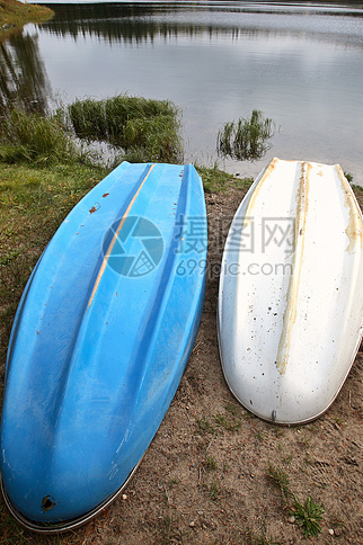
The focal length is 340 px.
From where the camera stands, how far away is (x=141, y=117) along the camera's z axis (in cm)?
727

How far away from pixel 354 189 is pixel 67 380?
15.7ft

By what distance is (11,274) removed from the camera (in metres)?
3.22

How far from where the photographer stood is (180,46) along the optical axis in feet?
57.8

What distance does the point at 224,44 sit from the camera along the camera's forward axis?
18160 mm

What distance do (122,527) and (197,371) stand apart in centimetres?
98

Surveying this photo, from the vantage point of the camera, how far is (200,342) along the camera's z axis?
2700 millimetres

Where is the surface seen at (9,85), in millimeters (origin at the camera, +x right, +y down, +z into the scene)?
(-5270, -5784, 10387)

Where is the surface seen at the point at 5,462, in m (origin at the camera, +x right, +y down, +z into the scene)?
(-0.86, 0.92, 1.80)

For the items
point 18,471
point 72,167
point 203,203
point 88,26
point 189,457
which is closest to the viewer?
point 18,471

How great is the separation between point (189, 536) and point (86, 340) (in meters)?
1.11

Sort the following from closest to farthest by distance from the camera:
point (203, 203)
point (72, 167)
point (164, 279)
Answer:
point (164, 279) < point (203, 203) < point (72, 167)

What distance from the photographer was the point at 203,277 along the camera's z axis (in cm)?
271

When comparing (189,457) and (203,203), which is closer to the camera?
(189,457)

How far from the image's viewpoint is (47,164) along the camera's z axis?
562 cm

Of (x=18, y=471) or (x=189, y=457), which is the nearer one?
(x=18, y=471)

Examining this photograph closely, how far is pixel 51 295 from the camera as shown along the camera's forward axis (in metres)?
2.35

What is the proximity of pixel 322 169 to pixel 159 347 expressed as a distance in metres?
2.76

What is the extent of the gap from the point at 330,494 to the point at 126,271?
70.0 inches

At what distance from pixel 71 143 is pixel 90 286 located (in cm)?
472

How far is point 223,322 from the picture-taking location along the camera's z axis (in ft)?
8.06

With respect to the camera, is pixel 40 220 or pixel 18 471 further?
pixel 40 220

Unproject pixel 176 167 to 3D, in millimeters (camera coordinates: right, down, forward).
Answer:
(-56, -1237, 3924)
